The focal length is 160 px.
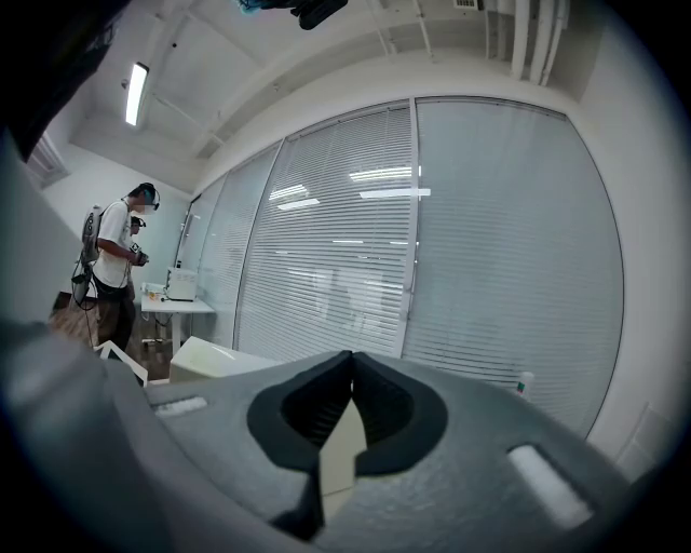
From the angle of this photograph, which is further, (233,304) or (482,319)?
(233,304)

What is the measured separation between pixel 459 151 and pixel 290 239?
3.077ft

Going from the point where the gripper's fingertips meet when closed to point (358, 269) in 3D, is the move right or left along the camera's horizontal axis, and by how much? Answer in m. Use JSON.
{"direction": "right", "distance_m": 0.054}

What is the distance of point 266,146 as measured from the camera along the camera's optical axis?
1198mm

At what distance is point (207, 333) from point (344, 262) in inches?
56.78

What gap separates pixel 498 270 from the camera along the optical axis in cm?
44.6

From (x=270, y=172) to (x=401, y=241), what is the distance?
1.112 metres

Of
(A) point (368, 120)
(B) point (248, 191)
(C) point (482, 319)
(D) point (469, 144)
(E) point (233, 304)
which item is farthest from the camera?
(B) point (248, 191)

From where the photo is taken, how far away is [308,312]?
0.738 meters

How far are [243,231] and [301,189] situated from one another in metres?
0.571

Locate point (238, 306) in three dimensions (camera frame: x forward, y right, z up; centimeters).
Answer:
(96.4, -73.8, -23.4)

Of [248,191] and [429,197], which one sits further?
[248,191]

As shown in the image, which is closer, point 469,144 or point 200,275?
point 469,144

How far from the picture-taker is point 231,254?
1.107 m

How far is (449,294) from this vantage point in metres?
0.511

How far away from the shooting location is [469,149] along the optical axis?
20.68 inches

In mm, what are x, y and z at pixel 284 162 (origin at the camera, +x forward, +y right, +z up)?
(1029, -467, 806)

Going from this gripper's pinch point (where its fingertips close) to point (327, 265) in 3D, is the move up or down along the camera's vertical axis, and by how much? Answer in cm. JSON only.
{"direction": "up", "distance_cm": 8.2}

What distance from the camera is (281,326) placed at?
79.3cm

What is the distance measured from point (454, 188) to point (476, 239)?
0.746ft

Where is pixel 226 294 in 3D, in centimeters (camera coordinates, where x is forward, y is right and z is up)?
(105.9, -91.7, -17.2)

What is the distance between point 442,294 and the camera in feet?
1.714

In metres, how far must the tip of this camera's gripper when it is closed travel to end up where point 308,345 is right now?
0.696

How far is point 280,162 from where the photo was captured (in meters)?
1.054

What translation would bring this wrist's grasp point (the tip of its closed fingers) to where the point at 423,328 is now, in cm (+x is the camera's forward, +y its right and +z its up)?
(42.4, 27.7, -15.1)

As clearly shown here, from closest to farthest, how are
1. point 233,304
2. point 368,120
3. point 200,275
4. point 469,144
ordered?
1. point 469,144
2. point 368,120
3. point 233,304
4. point 200,275

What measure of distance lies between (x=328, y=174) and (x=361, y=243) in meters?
0.473
